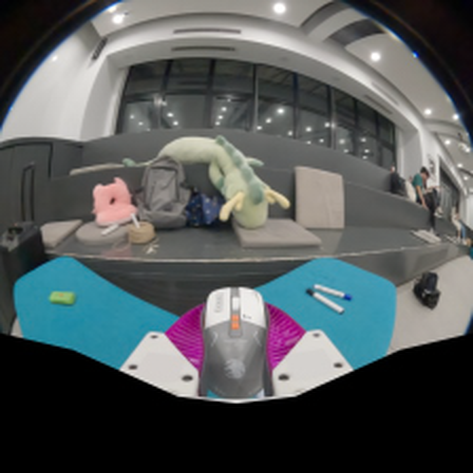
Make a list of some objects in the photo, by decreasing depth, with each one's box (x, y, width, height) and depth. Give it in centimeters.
gray seat cushion: [296, 167, 48, 61], 128.7 cm
dark blue bag: [186, 190, 38, 38], 108.6 cm
pink plush toy: [93, 177, 44, 49], 102.6 cm
gray seat cushion: [232, 220, 89, 27], 102.3 cm
gray backpack: [135, 158, 55, 70], 101.1 cm
green dragon plush toy: [158, 135, 131, 93], 95.3 cm
gray seat cushion: [76, 222, 53, 23], 79.5 cm

